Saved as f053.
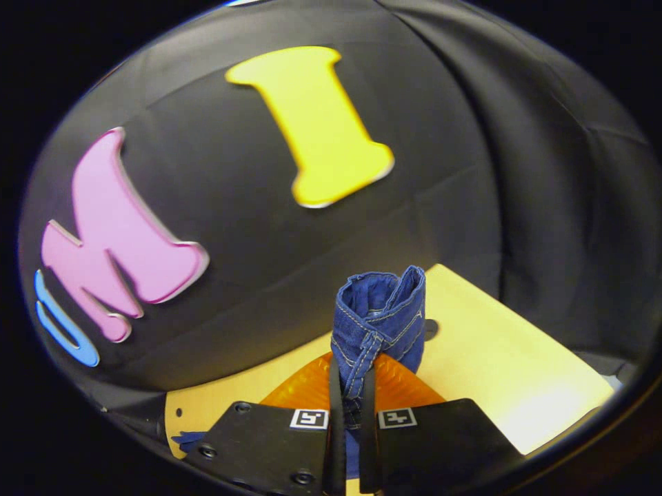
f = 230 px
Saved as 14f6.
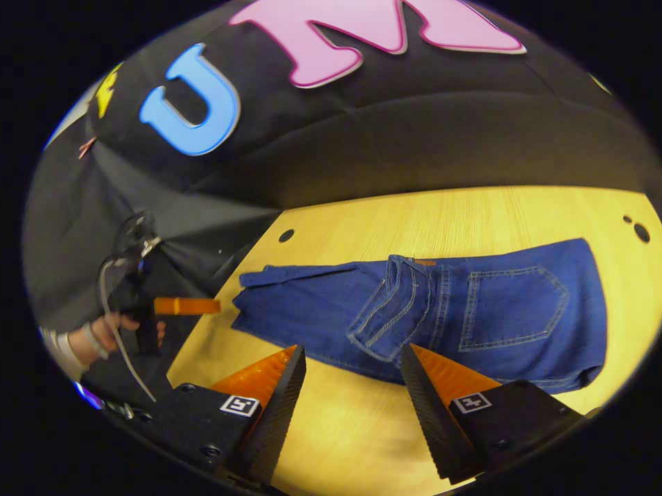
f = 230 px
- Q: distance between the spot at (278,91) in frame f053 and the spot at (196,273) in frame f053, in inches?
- 14.8 inches
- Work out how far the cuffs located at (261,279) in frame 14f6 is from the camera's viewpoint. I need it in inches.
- 19.0 inches
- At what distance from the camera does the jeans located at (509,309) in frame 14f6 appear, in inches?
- 6.7 inches
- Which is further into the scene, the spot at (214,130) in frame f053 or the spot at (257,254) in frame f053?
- The spot at (257,254) in frame f053
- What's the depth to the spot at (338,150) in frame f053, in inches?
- 12.9 inches
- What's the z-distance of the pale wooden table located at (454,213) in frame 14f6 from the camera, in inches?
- 14.1 inches
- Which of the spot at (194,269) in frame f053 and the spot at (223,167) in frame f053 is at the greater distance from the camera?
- The spot at (194,269) in frame f053
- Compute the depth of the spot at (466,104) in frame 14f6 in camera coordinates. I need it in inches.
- 8.1 inches
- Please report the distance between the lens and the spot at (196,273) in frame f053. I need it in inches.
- 13.5 inches
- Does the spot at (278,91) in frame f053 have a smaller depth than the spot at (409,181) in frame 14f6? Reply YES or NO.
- YES
